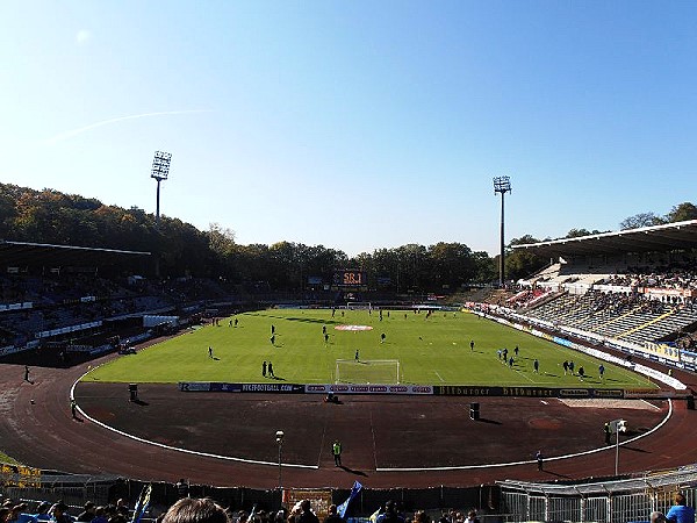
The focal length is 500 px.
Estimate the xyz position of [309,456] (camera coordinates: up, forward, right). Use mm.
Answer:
(-9302, 24062, -1860)

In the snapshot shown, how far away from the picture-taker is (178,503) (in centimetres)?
274

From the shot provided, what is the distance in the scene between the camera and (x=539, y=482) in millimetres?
19750

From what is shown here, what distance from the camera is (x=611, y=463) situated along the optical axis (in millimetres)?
23500

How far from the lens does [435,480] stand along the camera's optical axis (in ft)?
70.5

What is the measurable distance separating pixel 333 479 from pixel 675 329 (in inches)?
1710

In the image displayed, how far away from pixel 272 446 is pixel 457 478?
29.9 ft

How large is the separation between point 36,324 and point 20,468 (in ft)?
139

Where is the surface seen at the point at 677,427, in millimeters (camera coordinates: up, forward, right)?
(-9373, 28500, 18648)

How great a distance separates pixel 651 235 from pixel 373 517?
6452 centimetres

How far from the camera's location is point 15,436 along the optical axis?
26.0 m

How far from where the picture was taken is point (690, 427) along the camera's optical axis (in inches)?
1123

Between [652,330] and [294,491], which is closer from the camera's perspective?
[294,491]

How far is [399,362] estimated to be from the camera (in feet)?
147

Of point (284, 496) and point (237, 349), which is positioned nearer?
point (284, 496)

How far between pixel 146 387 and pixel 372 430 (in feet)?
57.6

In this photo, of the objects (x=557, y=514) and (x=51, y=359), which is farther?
(x=51, y=359)

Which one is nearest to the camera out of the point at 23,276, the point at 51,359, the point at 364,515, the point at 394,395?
the point at 364,515

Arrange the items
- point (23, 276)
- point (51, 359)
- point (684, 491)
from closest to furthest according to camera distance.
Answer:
1. point (684, 491)
2. point (51, 359)
3. point (23, 276)

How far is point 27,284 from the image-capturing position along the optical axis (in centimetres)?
6569

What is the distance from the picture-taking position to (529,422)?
29109mm

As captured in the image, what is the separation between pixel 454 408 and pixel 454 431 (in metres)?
4.42

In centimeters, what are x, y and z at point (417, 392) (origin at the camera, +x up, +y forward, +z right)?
(-907, 3494, 480)
